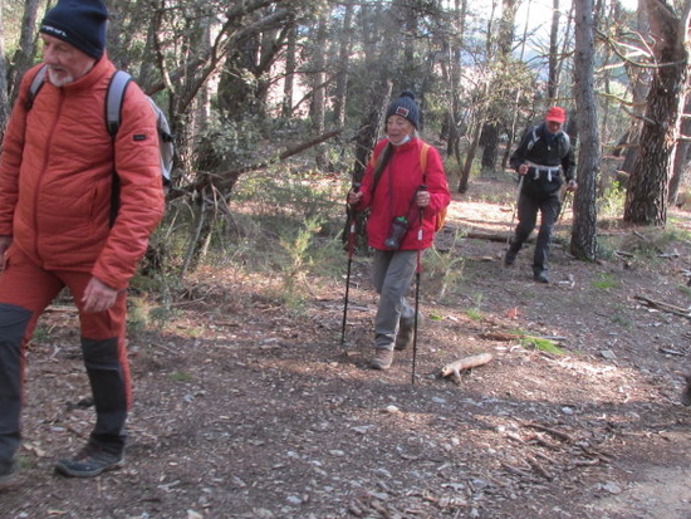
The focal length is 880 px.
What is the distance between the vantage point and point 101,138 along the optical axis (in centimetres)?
379

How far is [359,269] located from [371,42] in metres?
2.61

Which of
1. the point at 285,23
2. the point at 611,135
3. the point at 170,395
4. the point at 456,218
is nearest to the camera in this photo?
the point at 170,395

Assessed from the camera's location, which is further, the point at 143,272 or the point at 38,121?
the point at 143,272

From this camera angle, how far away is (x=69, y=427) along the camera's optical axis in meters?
4.81

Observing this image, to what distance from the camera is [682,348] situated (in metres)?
8.75

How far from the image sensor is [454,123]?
20751mm

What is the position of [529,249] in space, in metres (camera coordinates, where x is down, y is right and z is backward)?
(-0.14, 2.56, -12.33)

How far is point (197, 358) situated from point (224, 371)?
0.29 metres

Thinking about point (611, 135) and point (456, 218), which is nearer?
point (456, 218)

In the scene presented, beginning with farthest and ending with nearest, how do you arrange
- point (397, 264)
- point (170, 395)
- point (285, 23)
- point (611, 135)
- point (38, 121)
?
point (611, 135)
point (285, 23)
point (397, 264)
point (170, 395)
point (38, 121)

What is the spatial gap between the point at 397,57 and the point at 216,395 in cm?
627

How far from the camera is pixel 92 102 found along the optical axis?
3.78m

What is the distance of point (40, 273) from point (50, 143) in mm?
590

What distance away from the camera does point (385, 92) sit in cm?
1058

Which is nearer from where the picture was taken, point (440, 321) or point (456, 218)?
point (440, 321)

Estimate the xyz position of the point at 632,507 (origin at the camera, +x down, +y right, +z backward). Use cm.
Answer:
(138, 160, -494)

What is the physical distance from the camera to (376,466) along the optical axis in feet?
16.1

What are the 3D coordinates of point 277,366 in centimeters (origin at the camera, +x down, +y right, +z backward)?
(78, -50, -640)

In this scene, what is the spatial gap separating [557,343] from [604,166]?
44.4 ft

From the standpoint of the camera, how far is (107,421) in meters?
4.24

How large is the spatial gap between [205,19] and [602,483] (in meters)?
5.03

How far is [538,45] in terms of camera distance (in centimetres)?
1440
